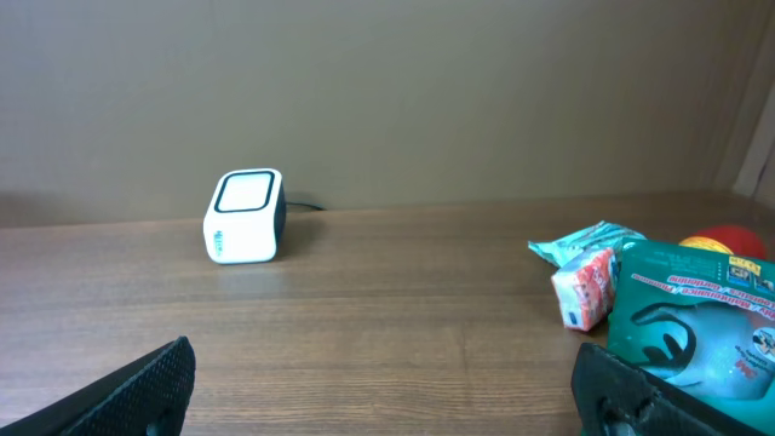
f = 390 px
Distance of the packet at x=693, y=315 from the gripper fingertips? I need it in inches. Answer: 13in
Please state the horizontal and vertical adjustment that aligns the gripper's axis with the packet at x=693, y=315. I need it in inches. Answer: right: 10in, down: 5in
